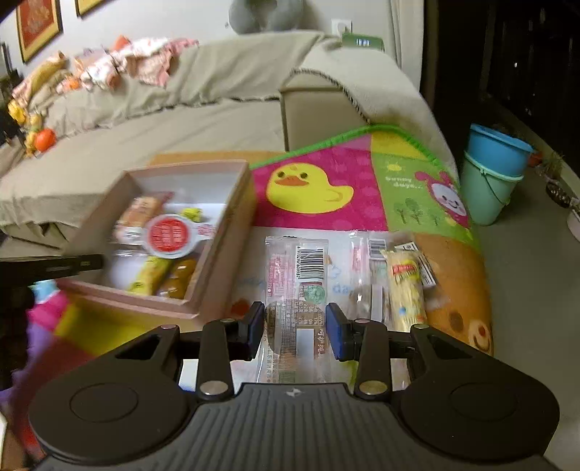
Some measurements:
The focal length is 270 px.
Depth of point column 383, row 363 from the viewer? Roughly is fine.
7 cm.

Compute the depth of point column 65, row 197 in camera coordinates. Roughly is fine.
67 cm.

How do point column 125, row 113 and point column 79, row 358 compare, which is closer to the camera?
Point column 79, row 358.

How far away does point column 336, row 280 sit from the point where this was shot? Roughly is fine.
26 cm.

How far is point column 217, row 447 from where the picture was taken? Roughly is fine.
4 cm.

